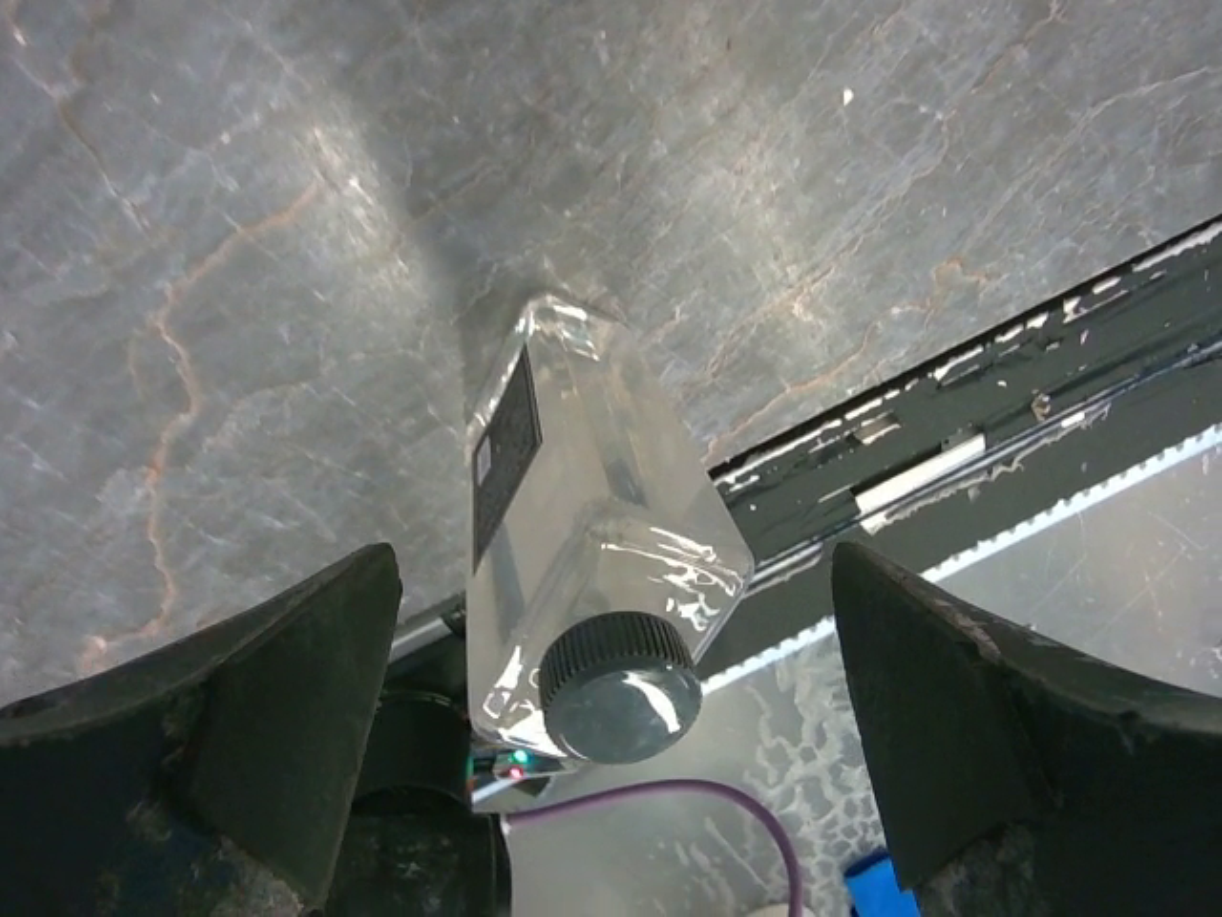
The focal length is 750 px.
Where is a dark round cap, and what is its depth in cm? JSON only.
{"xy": [621, 696], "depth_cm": 15.5}
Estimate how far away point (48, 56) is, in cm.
22.9
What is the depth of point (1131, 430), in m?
0.382
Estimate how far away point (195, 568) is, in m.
0.326
